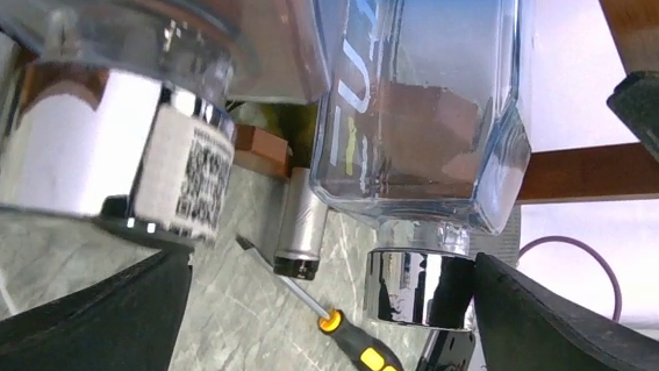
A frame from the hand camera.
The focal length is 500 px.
The horizontal direction the bottle near (421,148) must move in the image to reach the black cap near (294,269) is left.
Horizontally in the image, the silver cap near (417,282) is, relative to the black cap near (294,269), to the right.
In this shot, the vertical image direction of the silver cap near (417,282) with respect to the bottle near (421,148) is down.
the depth move for the black cap near (294,269) to reach the silver cap near (417,282), relative to the camera, is closer
